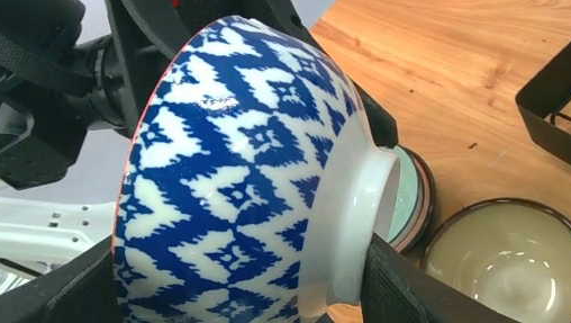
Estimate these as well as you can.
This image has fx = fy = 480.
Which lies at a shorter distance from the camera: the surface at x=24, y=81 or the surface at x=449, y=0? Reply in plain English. The surface at x=24, y=81 is the nearer one.
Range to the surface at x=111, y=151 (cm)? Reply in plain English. Close to 77.4 centimeters.
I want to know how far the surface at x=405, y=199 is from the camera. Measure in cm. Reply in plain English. I'd say 37.8 centimeters.
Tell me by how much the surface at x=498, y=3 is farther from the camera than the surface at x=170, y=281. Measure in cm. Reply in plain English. Approximately 42.3 centimeters.
